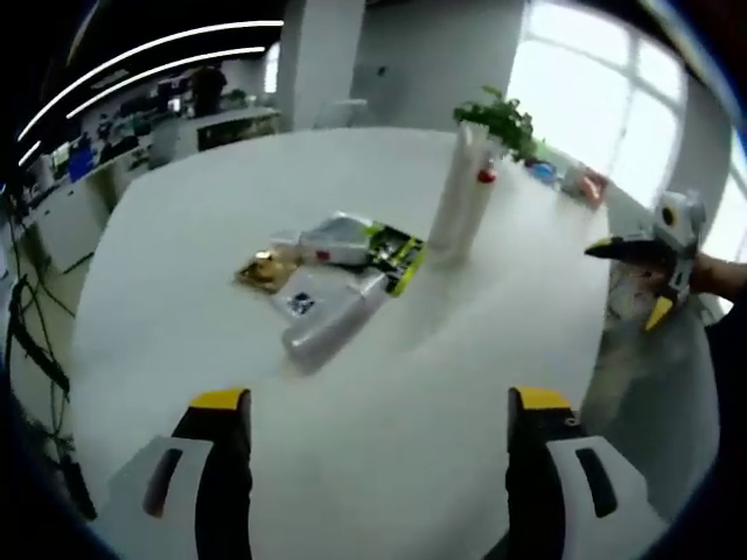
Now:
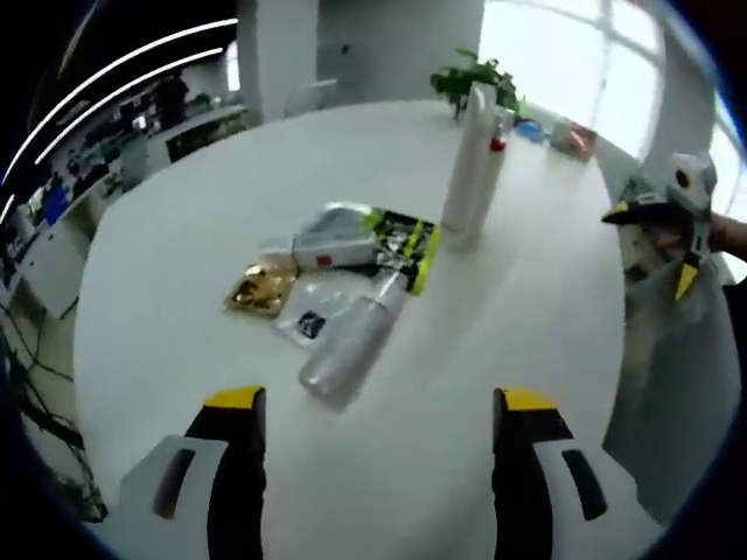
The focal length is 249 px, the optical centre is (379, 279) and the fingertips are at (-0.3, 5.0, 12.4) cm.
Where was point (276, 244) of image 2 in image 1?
[285, 236]
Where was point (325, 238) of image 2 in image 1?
[327, 238]
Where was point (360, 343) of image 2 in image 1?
[337, 321]
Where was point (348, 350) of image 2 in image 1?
[326, 324]
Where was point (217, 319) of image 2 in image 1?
[223, 288]
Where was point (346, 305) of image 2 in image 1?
[333, 293]
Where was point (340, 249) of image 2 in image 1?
[338, 248]
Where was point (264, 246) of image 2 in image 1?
[275, 236]
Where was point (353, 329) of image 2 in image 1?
[334, 309]
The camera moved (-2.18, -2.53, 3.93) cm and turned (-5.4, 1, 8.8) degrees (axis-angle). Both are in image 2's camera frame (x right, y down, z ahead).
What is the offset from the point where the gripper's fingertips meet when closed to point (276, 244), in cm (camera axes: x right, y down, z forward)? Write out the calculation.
Same point in image 1: (285, 236)
Lens distortion: small
Corrected for the turn = (285, 236) rotated by (5.4, -1, -8.8) degrees = (271, 227)
Disparity in y = 227 - 244 = -17 px
Pixels from centre = 227 - 279 = -52 px
Depth = (focal length × move down - pixels from centre × move ahead) / disparity = (249 × (-2.53) - (-52) × 3.93) / (-17) = (-629.97 - (-204.36)) / (-17) = -425.61 / (-17) = 25.0 cm
Right of the camera ≈ -11.1 cm
Down from the camera ≈ -3.8 cm
Offset = (right, down, depth) - fingertips = (-11.1, -3.8, 25.0) - (-0.3, 5.0, 12.4) = (-10.8, -8.8, 12.6) cm
Is that point where the fingertips would close? no
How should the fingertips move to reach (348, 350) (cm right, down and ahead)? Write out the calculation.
Same point in image 1: (326, 324)
Lens distortion: small
Corrected for the turn = (326, 324) rotated by (5.4, -1, -8.8) degrees = (328, 308)
Disparity in y = 308 - 350 = -42 px
Pixels from centre = 308 - 279 = 29 px
Depth = (focal length × move down - pixels from centre × move ahead) / disparity = (249 × (-2.53) - 29 × 3.93) / (-42) = (-629.97 - 113.97) / (-42) = -743.94 / (-42) = 17.7 cm
Right of the camera ≈ -2.3 cm
Down from the camera ≈ 5.2 cm
Offset = (right, down, depth) - fingertips = (-2.3, 5.2, 17.7) - (-0.3, 5.0, 12.4) = (-2.0, 0.2, 5.3) cm
Is that point where the fingertips would close? no
